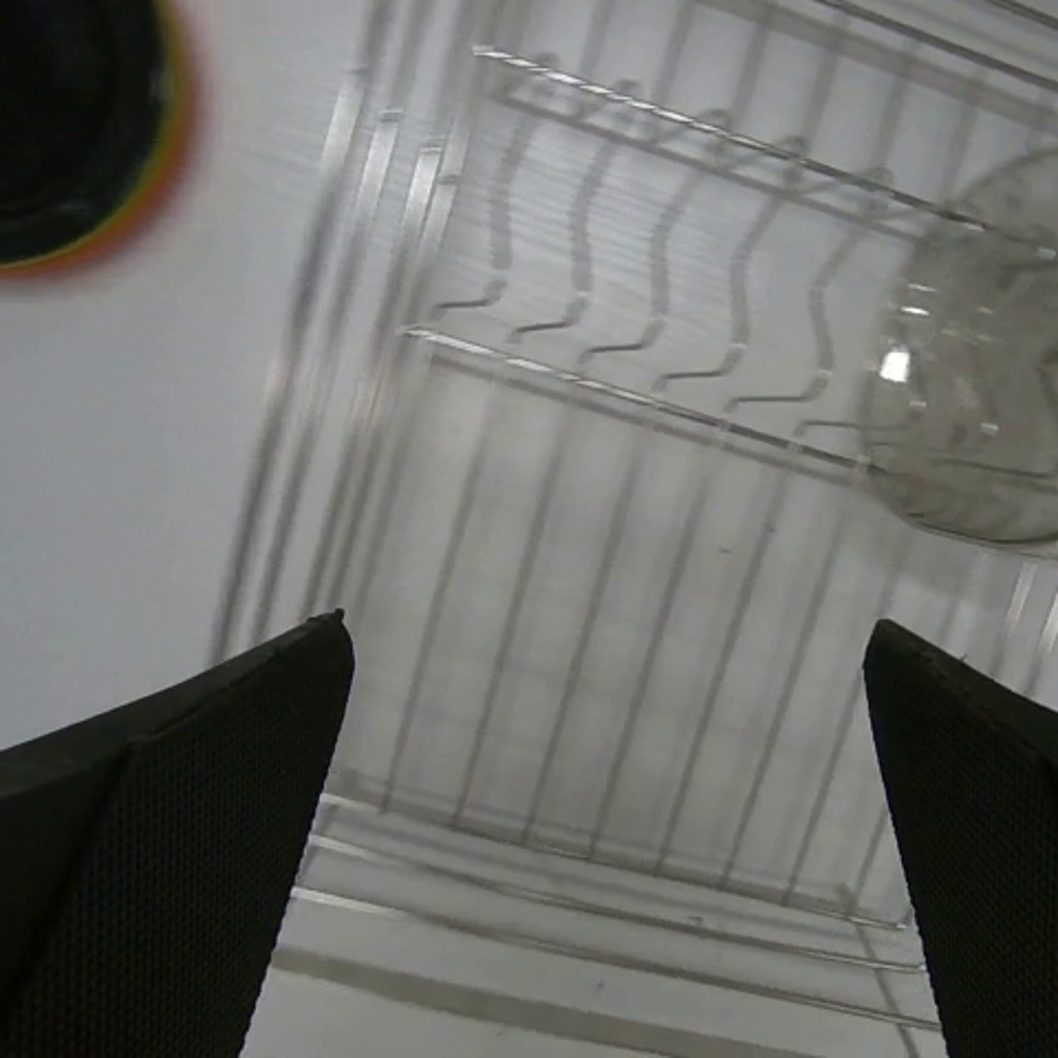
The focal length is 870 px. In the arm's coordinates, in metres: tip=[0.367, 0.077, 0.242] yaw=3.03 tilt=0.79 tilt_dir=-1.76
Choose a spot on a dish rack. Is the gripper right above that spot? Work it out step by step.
Dish rack: pixel (613, 230)
Spot straight below the gripper: (589, 529)
Gap right in the image ~ 0.010 m
Gap up in the image ~ 0.125 m
Image right, in the arm's axes = (cos(yaw), sin(yaw)) = (cos(3.03), sin(3.03)) = (-0.994, 0.111)
Image up, in the arm's axes = (-sin(yaw), cos(yaw)) = (-0.111, -0.994)
Move = gap right * image right + gap up * image up = 0.010 * (-0.994, 0.111) + 0.125 * (-0.111, -0.994) = (-0.024, -0.123) m
Target = tip + move = (0.367, 0.077) + (-0.024, -0.123) = (0.343, -0.046) m
Length of the move = sqrt((-0.024)**2 + (-0.123)**2) = 0.125 m
Lined up (within 0.02 m)? 0.125 >= 0.02, so no
